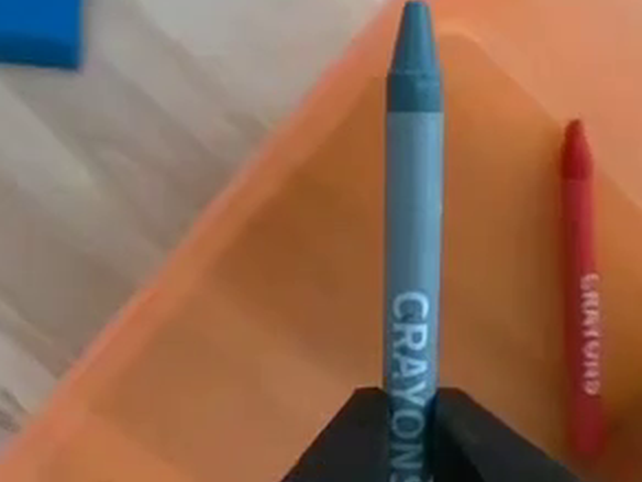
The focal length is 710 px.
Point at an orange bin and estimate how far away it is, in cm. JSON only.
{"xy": [585, 25], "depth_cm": 17.1}
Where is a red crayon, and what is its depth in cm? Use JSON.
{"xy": [581, 263], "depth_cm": 18.2}
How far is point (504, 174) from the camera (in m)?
0.178
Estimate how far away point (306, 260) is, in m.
0.180
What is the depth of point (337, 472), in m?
0.076
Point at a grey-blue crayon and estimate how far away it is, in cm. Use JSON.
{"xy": [414, 75], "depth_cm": 9.3}
